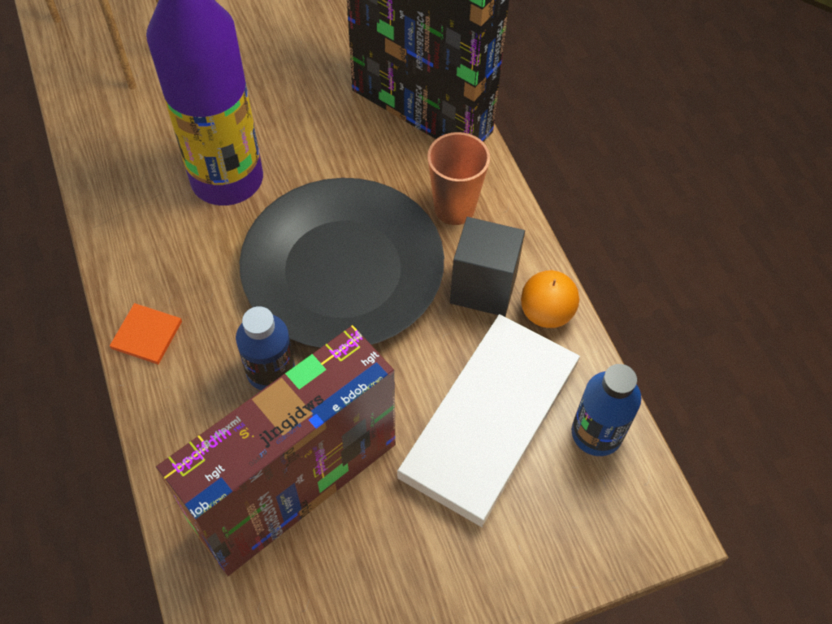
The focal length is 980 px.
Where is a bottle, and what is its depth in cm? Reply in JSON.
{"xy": [264, 347], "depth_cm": 96.6}
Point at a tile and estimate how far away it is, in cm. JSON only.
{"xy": [145, 333], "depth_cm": 106.1}
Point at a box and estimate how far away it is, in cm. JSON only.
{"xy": [488, 420], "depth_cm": 99.6}
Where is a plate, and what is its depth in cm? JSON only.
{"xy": [342, 260], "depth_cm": 111.5}
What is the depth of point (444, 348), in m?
1.06
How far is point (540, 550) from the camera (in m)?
0.95
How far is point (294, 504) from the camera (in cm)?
92.2
